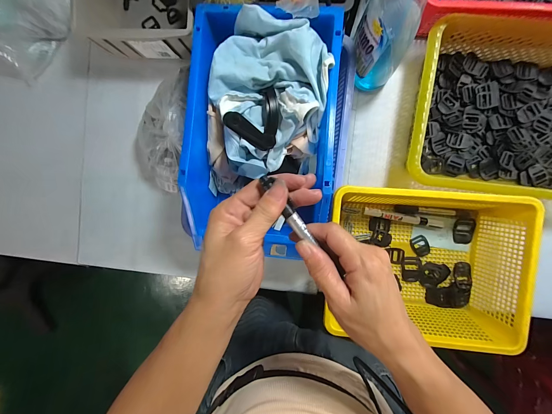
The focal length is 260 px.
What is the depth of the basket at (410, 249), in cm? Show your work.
Opposite edges: (332, 217), (544, 217)
Physical size ≈ 36.3 cm
Size in pixels = 544 - 332 = 212 px
Distance from the camera = focal length · physical size / size in pixels = 260 · 36.3 / 212 = 44.5 cm
